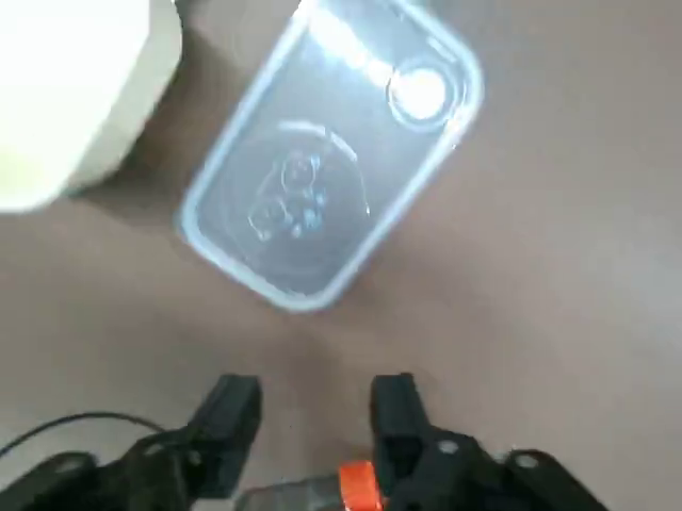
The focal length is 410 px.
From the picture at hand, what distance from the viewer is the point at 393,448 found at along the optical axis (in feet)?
0.346

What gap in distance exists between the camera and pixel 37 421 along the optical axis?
305 millimetres

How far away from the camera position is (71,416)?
305 millimetres

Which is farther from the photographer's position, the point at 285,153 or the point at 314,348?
the point at 314,348

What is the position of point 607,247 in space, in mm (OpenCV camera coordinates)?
(172, -8, 267)

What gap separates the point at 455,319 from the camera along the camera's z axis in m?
0.282

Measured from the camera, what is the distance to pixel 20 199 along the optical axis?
160mm

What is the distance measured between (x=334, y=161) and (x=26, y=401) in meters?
0.285

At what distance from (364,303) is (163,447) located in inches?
7.43

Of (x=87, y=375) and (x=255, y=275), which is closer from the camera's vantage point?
(x=255, y=275)

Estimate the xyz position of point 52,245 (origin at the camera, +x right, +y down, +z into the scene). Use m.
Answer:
(-0.189, -0.009, 0.265)

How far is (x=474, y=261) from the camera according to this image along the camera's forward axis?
26.9 centimetres

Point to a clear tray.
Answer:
(321, 171)

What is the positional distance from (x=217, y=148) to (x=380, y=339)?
0.163 m

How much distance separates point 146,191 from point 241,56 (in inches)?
3.92

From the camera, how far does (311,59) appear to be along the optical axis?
0.232m

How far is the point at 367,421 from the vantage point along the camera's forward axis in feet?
1.008

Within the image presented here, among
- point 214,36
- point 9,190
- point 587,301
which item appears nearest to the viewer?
point 9,190
